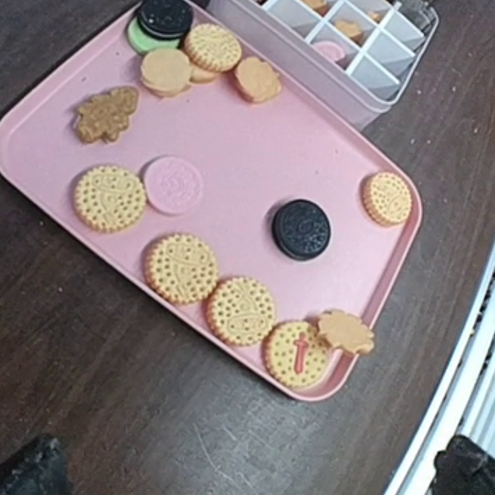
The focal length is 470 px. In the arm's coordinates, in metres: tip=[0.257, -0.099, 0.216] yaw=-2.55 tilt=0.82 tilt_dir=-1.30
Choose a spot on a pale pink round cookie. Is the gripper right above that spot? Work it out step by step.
Pale pink round cookie: at (172, 181)
Where the gripper would land: (144, 411)
Error right in the picture ~ 0.009 m
Error up in the picture ~ 0.158 m
Picture right, in the arm's axes = (cos(yaw), sin(yaw)) = (cos(-2.55), sin(-2.55)) = (-0.830, -0.558)
Picture up, in the arm's axes = (-sin(yaw), cos(yaw)) = (0.558, -0.830)
Move = error right * picture right + error up * picture up = 0.009 * (-0.830, -0.558) + 0.158 * (0.558, -0.830) = (0.081, -0.136) m
Goal = tip + move = (0.257, -0.099) + (0.081, -0.136) = (0.338, -0.235) m
Distance to move = sqrt(0.081**2 + (-0.136)**2) = 0.158 m
Lined up (within 0.02 m)? 0.158 >= 0.02, so no
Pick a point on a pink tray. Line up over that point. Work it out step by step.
Pink tray: at (265, 155)
Where the gripper would land: (144, 411)
Error right in the picture ~ 0.081 m
Error up in the picture ~ 0.195 m
Picture right, in the arm's axes = (cos(yaw), sin(yaw)) = (cos(-2.55), sin(-2.55)) = (-0.830, -0.558)
Picture up, in the arm's axes = (-sin(yaw), cos(yaw)) = (0.558, -0.830)
Move = error right * picture right + error up * picture up = 0.081 * (-0.830, -0.558) + 0.195 * (0.558, -0.830) = (0.042, -0.207) m
Goal = tip + move = (0.257, -0.099) + (0.042, -0.207) = (0.299, -0.306) m
Distance to move = sqrt(0.042**2 + (-0.207)**2) = 0.211 m
Lined up to begin with (within 0.02 m)? 0.211 >= 0.02, so no
